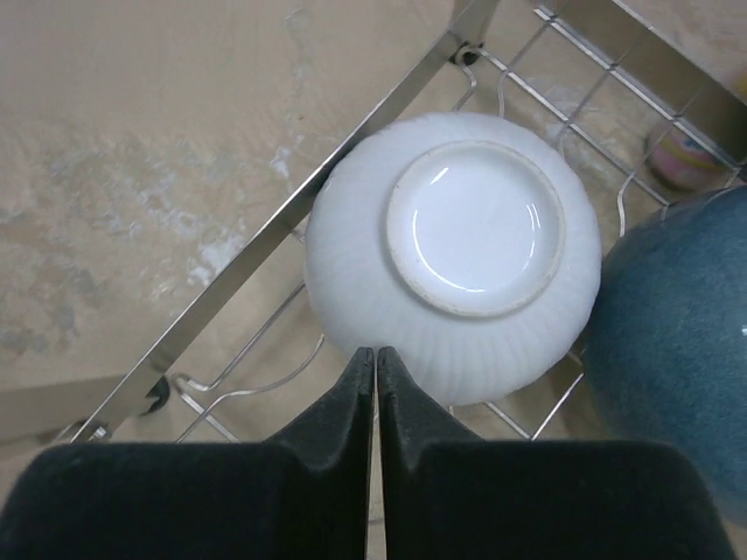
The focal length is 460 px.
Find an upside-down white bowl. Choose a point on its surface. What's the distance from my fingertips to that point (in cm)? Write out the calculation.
Where the fingertips would meet: at (377, 334), depth ≈ 15.0 cm
Upside-down white bowl: at (467, 257), depth ≈ 14.7 cm
Ahead = object depth - fingertip depth = 14.7 - 15.0 = -0.3 cm
Right of the fingertips ≈ 2.9 cm
Down from the fingertips ≈ -2.5 cm
Straight-line distance = sqrt(ahead^2 + right^2 + down^2) = sqrt((-0.3)^2 + 2.9^2 + (-2.5)^2) = 3.8 cm
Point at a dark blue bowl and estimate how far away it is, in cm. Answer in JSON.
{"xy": [677, 350], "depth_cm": 15.4}
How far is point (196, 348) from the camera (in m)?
0.24
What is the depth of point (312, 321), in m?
0.25
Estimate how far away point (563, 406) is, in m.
0.25
